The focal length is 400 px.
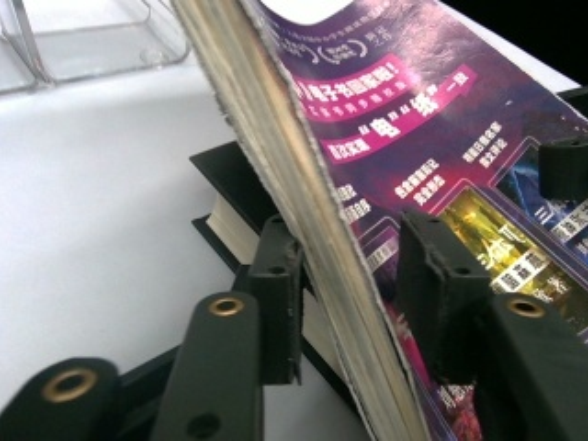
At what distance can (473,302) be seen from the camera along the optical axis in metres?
0.071

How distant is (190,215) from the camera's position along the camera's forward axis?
0.173 meters

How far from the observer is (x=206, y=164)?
0.464ft

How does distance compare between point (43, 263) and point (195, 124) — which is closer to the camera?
point (43, 263)

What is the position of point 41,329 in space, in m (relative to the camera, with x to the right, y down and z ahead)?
(-0.081, 0.035, 0.132)

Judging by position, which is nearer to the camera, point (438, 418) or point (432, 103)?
point (438, 418)

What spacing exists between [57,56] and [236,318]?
0.218 metres

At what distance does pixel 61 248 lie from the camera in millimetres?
151

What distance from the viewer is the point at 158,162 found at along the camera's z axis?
0.619 ft

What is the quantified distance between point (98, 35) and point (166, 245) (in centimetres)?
15.4

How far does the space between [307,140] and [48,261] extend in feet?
0.373

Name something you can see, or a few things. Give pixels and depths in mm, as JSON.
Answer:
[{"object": "black book", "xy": [230, 197], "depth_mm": 135}]

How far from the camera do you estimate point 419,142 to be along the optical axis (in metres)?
0.160

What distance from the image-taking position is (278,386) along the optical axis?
13.5 centimetres

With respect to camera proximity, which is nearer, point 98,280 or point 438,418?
point 438,418

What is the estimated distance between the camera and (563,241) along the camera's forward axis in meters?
0.146

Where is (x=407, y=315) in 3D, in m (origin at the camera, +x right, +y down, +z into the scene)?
(0.027, 0.022, 0.094)

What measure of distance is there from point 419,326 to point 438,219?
0.027m
